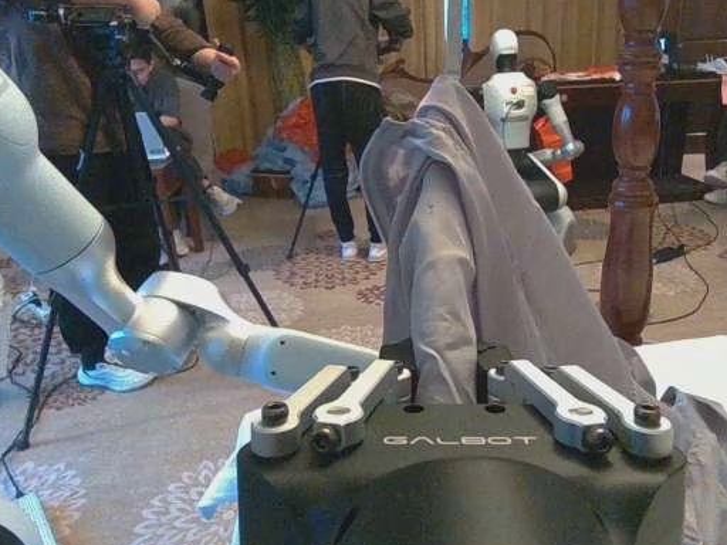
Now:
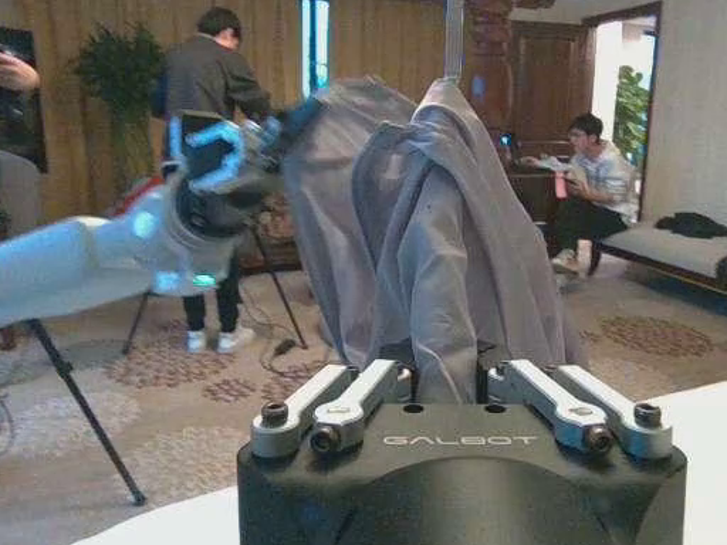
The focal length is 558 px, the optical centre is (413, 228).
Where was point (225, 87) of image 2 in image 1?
[369, 4]
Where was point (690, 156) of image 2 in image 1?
out of view
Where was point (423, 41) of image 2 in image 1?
out of view
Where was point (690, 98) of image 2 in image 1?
out of view
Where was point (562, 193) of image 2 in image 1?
out of view
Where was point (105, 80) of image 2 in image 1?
[260, 5]
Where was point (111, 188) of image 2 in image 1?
[270, 107]
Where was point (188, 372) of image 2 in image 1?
[342, 277]
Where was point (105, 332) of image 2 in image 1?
[273, 240]
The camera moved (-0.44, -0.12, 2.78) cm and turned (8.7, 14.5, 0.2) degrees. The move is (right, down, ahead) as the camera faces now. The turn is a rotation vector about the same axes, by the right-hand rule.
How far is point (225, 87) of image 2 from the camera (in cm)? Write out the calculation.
Match in image 1: (369, 4)
Lens distortion: small
With the camera's turn undone = (369, 4) rotated by (-8.7, -14.5, -0.2) degrees = (226, 89)
Parallax in y = 89 - 87 = 2 px, too small to triangulate
Depth ≈ 262.0 cm
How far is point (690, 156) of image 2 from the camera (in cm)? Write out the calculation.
Match in image 1: out of view, so can't triangulate
Depth ≈ 418.8 cm
